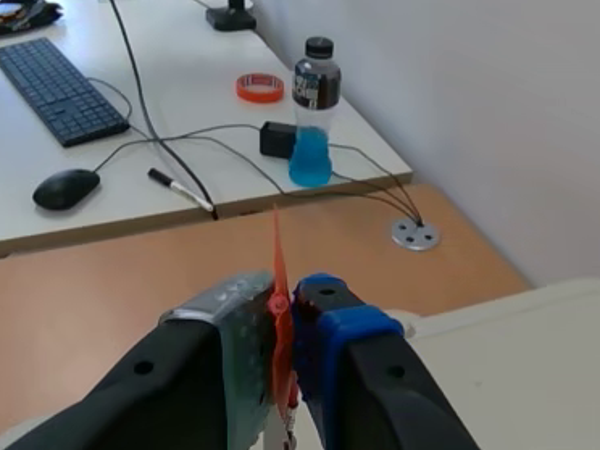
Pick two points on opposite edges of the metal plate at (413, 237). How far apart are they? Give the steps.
True span: about 7.5 cm
Edges: (392, 229), (440, 242)
Span in the image = sqrt((440 - 392)^2 + (242 - 229)^2) = 50 px
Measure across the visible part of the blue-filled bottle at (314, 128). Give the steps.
True span: about 23.0 cm
Edges: (311, 186), (320, 38)
Span in the image = sqrt((320 - 311)^2 + (186 - 38)^2) = 148 px
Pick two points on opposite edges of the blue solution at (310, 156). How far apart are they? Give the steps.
True span: about 9.1 cm
Edges: (310, 128), (310, 186)
Span in the image = 186 - 128 = 58 px
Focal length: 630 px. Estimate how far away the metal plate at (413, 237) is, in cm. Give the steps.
Distance from the camera = focal length * true span / span in the image = 630 * 7.5 / 50 = 94.5 cm
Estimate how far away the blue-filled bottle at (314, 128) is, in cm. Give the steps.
Distance from the camera = focal length * true span / span in the image = 630 * 23.0 / 148 = 97.9 cm
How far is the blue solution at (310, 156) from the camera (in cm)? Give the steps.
Distance from the camera = focal length * true span / span in the image = 630 * 9.1 / 58 = 98.8 cm
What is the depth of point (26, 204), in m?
0.896
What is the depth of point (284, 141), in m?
1.036
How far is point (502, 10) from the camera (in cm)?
82.8
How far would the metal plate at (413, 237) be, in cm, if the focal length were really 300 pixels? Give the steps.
Distance from the camera = focal length * true span / span in the image = 300 * 7.5 / 50 = 45.0 cm
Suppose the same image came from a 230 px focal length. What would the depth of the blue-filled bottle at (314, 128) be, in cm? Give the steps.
Distance from the camera = focal length * true span / span in the image = 230 * 23.0 / 148 = 35.7 cm
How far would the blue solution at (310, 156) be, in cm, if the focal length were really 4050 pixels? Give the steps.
Distance from the camera = focal length * true span / span in the image = 4050 * 9.1 / 58 = 635.4 cm
